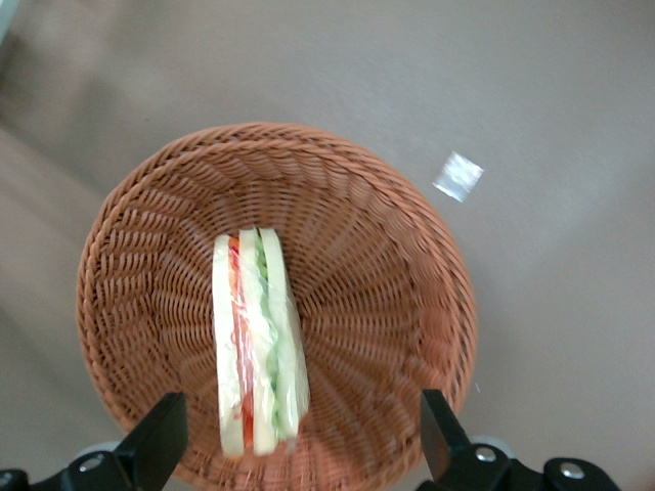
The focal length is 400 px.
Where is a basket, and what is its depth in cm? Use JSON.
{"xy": [381, 285], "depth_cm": 31.2}
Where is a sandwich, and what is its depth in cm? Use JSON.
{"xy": [260, 358], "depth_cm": 24.1}
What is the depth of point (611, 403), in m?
0.327
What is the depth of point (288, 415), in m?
0.226
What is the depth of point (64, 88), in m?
0.323
